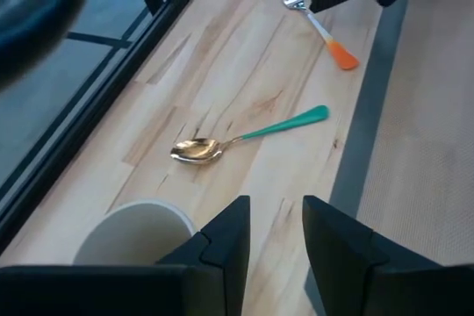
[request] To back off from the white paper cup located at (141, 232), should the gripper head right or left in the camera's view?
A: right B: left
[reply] A
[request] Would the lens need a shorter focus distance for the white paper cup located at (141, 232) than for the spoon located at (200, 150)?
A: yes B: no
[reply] A
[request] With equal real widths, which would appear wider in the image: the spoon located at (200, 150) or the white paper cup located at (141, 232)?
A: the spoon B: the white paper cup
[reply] B
